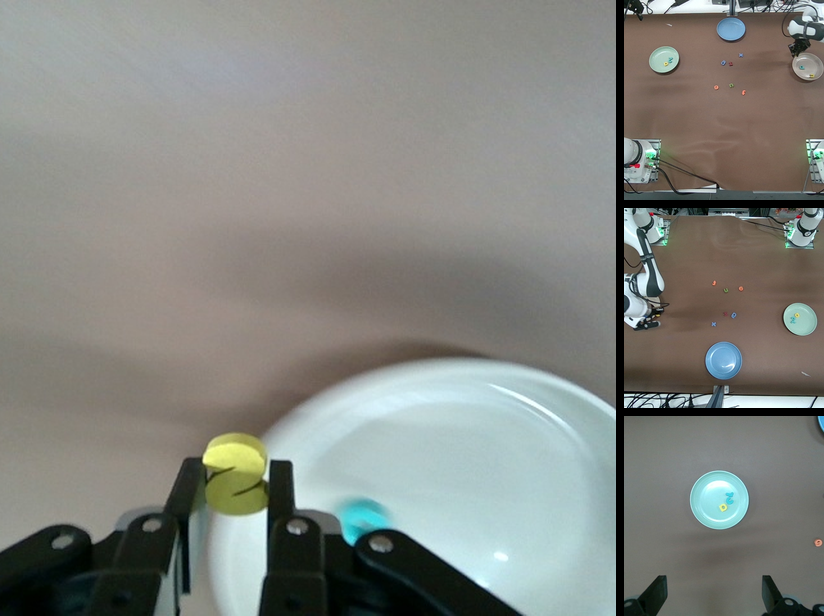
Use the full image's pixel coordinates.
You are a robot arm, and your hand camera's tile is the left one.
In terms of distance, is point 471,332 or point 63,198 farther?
point 471,332

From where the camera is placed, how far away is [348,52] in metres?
0.180

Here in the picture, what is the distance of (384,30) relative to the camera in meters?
0.179

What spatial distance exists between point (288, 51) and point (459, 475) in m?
0.190

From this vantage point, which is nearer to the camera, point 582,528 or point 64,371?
point 64,371

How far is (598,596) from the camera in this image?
0.777ft

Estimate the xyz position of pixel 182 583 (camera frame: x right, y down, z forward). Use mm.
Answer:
(-32, 71, 124)

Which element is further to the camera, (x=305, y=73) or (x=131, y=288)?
(x=131, y=288)

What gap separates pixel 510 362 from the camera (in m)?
0.217

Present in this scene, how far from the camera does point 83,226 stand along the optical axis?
0.638ft

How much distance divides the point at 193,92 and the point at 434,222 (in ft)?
0.343

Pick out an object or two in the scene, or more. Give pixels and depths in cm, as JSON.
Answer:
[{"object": "teal letter", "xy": [361, 518], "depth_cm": 22.6}, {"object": "beige plate", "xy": [577, 424], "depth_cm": 21.1}]

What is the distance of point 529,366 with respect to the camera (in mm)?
218

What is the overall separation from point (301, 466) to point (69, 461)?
110 mm

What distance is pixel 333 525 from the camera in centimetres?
15.8

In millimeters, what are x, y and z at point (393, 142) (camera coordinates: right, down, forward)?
(32, -63, 190)

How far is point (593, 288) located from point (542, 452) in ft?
0.240

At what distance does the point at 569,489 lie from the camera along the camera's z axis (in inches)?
9.01
